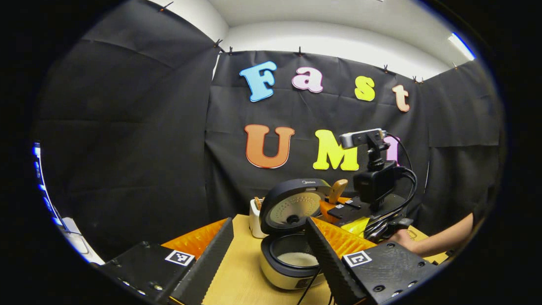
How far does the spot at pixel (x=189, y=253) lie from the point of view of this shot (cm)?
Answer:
7.5 cm.
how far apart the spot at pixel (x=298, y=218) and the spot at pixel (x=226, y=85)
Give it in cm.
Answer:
104.3 cm.
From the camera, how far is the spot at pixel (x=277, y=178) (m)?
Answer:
0.997 m.
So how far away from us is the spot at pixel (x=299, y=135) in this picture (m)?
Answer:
0.998 m.
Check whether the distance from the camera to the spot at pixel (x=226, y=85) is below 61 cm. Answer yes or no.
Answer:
No.
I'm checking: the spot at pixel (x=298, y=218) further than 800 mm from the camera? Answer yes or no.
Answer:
No.
